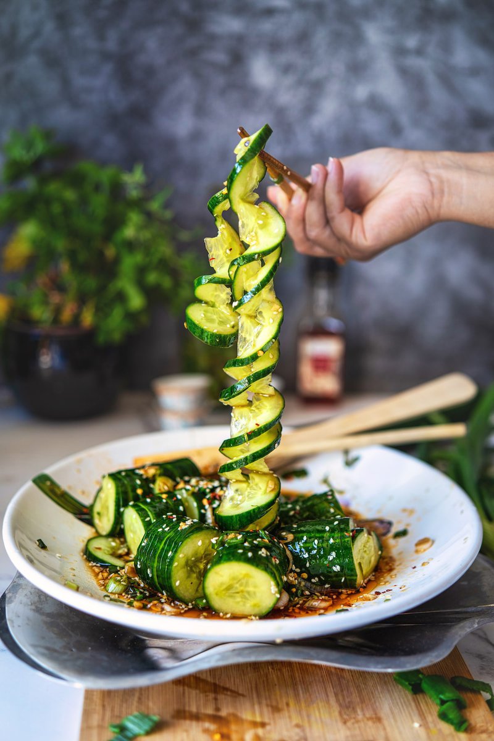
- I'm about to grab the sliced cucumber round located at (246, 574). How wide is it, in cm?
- approx. 4.3 cm
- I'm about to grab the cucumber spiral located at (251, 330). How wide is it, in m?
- approx. 0.044 m
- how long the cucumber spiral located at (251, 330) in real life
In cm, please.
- approx. 19.7 cm
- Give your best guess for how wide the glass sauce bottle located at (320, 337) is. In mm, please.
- approx. 41 mm
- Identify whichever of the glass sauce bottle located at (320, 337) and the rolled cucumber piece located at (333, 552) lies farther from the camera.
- the glass sauce bottle
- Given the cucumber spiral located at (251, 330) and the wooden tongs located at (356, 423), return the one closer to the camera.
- the cucumber spiral
